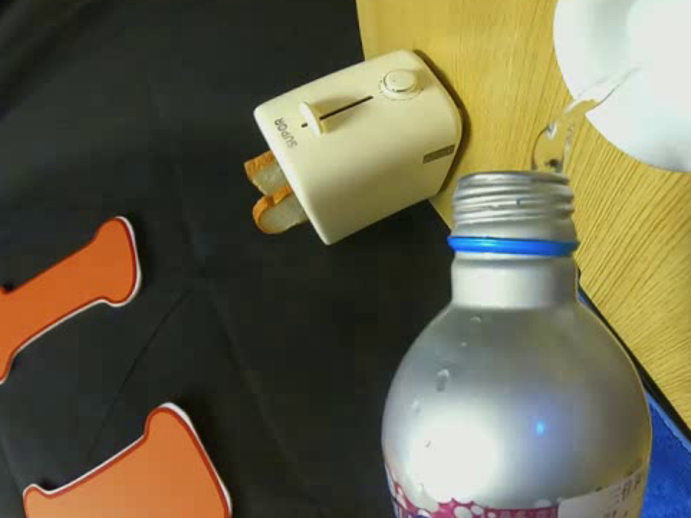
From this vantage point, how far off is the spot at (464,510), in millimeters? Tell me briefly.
71mm, roughly.
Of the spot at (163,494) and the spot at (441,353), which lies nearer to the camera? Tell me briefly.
Should be the spot at (441,353).
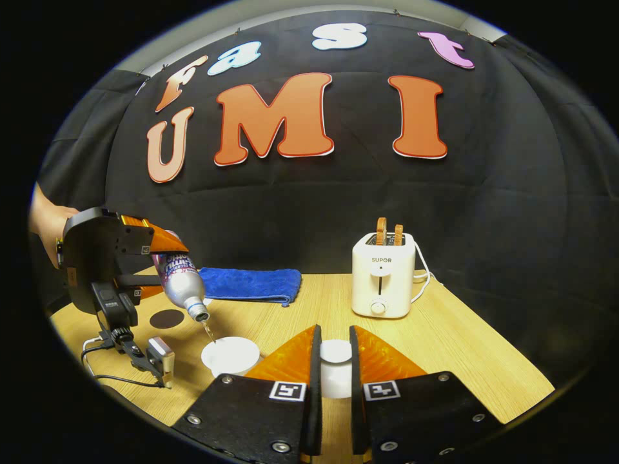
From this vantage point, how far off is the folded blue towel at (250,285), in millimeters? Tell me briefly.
533mm, roughly.
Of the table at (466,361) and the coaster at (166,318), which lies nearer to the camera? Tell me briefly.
Should be the table.
